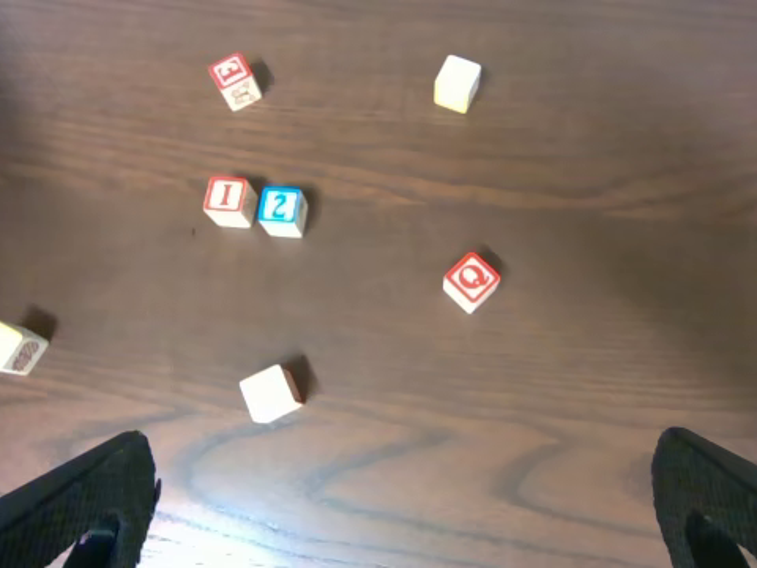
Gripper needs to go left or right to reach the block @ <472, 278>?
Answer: Right
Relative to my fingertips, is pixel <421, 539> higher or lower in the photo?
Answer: Lower
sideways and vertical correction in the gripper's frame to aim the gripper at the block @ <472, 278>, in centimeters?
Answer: Right by 5.4cm, down by 8.2cm
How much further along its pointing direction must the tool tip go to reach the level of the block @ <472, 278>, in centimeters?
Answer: 26.9cm
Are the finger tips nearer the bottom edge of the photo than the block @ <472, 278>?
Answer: Yes
